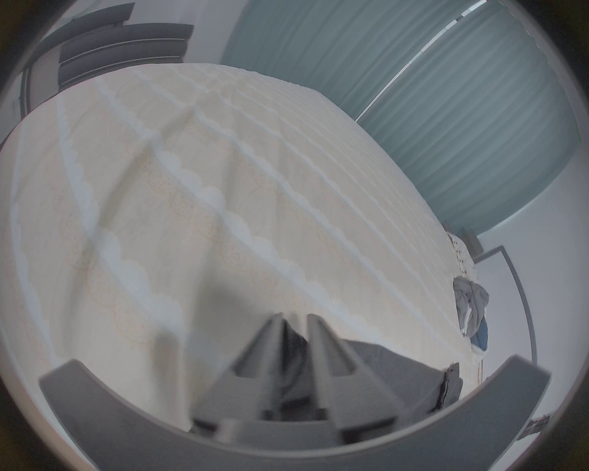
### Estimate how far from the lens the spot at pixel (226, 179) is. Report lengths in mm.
I'd say 132 mm.

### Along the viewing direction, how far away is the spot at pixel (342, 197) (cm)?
Roughly 23 cm from the viewpoint.

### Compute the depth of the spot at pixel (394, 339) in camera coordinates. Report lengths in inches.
The depth is 6 in.

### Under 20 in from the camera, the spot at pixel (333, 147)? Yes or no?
yes

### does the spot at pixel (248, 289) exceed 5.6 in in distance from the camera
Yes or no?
no

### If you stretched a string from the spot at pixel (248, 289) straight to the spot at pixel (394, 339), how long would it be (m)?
I'd say 0.19 m.

